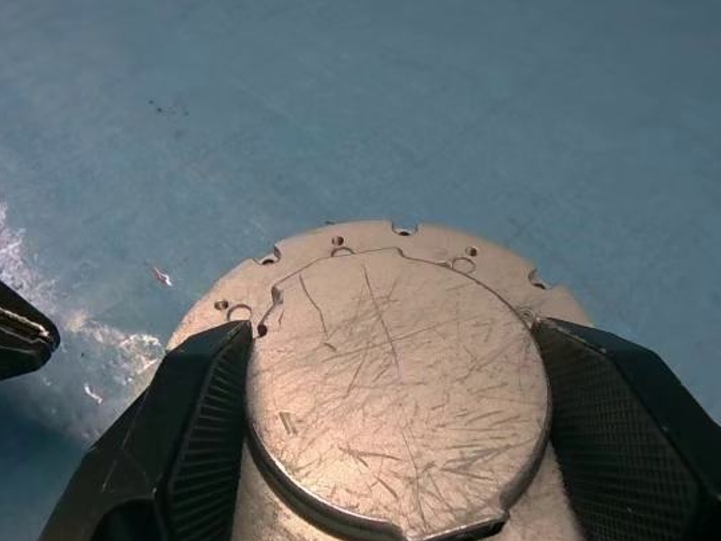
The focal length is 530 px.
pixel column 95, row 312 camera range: 0.16 m
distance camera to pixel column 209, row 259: 0.17 m
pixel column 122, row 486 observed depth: 0.06 m
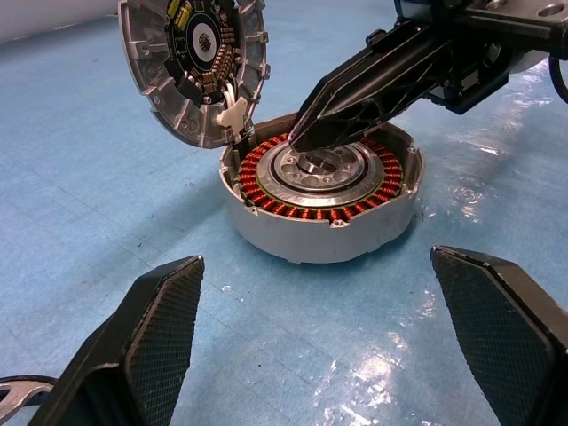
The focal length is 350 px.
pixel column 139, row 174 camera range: 0.21 m
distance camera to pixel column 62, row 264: 0.16 m
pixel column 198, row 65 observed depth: 0.14 m
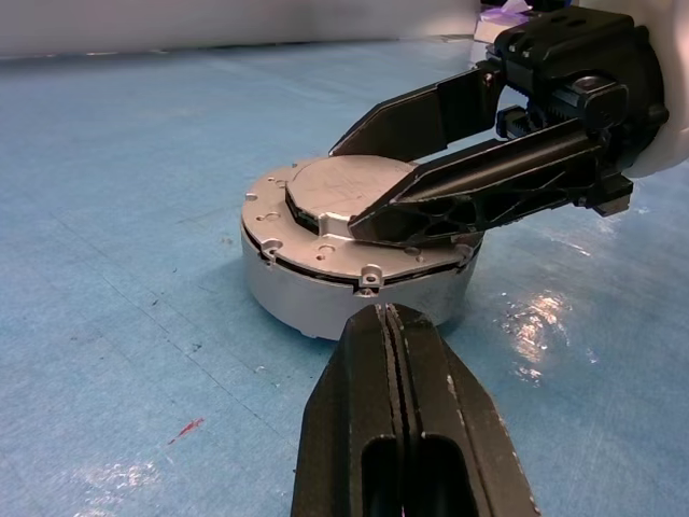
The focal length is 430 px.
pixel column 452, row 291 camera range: 0.14 m
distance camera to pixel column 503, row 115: 0.17 m
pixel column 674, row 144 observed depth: 0.13 m
